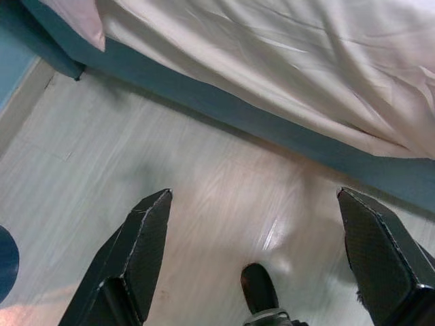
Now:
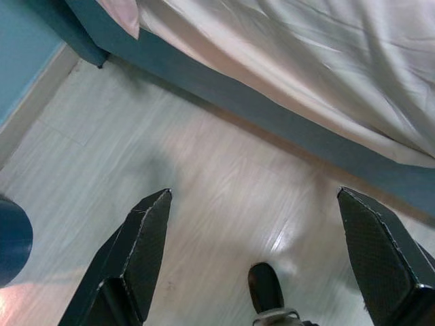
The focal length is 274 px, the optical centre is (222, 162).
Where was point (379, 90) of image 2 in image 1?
[347, 87]
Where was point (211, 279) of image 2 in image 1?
[204, 284]
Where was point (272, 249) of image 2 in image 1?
[263, 249]
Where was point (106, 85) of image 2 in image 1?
[85, 98]
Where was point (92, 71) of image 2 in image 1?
[69, 84]
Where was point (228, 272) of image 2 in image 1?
[220, 275]
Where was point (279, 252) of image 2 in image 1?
[269, 252]
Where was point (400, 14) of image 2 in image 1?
[358, 13]
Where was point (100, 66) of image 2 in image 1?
[77, 79]
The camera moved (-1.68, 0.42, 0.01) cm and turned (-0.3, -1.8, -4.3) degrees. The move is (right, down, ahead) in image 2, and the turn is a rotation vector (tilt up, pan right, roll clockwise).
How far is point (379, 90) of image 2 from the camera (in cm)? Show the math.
Same point in image 1: (347, 87)
Lens distortion: small
With the camera's turn undone = (347, 87) rotated by (0.3, 1.8, 4.3) degrees = (363, 94)
Disparity in x = 363 - 379 = -16 px
Pixels from centre = 363 - 222 = 141 px
Depth = (focal length * move right - pixels from centre * move ahead) / disparity = (274 * (-1.68) - 141 * 0.01) / (-16) = (-460.32 - 1.41) / (-16) = -461.73 / (-16) = 28.9 cm
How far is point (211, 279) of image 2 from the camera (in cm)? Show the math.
Same point in image 1: (204, 284)
Lens distortion: small
With the camera's turn undone = (204, 284) rotated by (0.3, 1.8, 4.3) degrees = (204, 281)
Disparity in x = 204 - 211 = -7 px, too small to triangulate
Depth by eye ~ 64.4 cm
